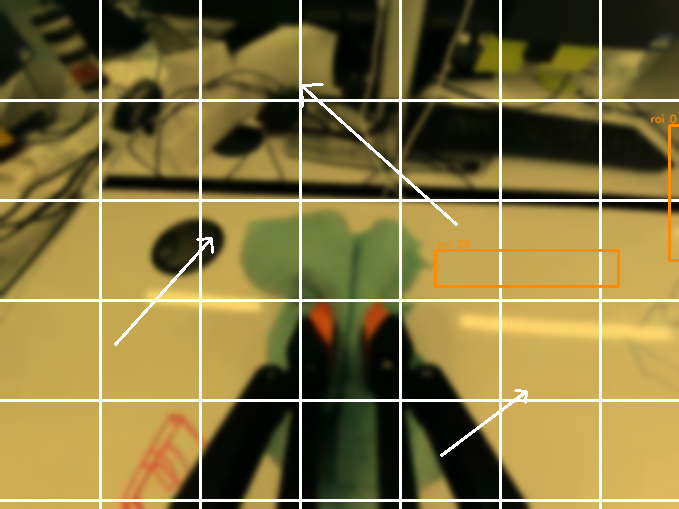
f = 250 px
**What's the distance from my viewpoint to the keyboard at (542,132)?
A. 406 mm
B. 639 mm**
A. 406 mm

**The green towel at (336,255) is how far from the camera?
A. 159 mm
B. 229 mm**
A. 159 mm

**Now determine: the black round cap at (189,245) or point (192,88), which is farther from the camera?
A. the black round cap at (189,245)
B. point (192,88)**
B. point (192,88)

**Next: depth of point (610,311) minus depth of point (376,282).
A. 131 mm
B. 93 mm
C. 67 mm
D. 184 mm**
A. 131 mm

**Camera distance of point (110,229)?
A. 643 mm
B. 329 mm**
B. 329 mm

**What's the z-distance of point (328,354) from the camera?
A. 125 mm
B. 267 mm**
A. 125 mm

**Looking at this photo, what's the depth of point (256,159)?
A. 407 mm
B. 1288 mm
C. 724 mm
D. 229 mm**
A. 407 mm

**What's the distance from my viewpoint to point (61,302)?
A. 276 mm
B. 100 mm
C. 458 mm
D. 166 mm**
A. 276 mm

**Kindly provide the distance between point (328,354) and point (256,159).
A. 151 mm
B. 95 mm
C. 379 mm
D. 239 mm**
C. 379 mm

